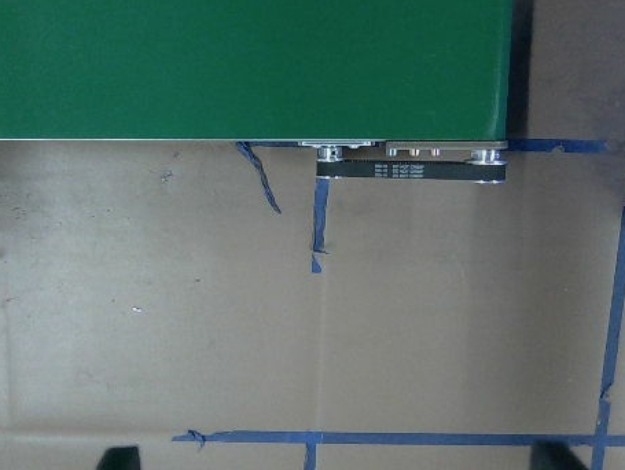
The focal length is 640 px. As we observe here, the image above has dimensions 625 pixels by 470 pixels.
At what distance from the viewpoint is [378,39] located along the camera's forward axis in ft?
1.320

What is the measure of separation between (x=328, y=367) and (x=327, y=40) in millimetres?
255

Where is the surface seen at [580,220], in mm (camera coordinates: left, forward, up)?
(-207, 504, 11)

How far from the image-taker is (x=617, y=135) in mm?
493

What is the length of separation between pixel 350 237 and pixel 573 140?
183mm

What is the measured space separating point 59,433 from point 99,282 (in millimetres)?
131

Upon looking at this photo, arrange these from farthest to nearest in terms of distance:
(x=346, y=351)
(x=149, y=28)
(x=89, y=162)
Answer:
1. (x=346, y=351)
2. (x=89, y=162)
3. (x=149, y=28)

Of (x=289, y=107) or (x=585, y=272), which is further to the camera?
(x=585, y=272)

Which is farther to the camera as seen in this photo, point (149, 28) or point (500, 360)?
point (500, 360)

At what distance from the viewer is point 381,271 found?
0.502m

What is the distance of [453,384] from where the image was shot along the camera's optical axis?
52.3 centimetres

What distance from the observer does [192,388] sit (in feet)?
1.672

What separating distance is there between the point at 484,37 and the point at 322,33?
102 millimetres

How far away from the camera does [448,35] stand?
40.5cm

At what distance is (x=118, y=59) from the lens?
0.394 m

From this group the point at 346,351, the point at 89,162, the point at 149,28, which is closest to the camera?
the point at 149,28

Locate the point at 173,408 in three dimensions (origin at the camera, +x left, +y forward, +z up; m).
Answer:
(0.112, 0.512, -0.140)

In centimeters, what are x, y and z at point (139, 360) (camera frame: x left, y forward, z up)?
(13.7, 50.3, -10.0)

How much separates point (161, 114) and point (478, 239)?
259 mm

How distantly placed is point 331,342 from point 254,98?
0.209 m

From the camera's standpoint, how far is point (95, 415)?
0.509 meters

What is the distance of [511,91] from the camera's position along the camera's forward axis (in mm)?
482

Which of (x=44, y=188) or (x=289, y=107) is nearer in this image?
(x=289, y=107)
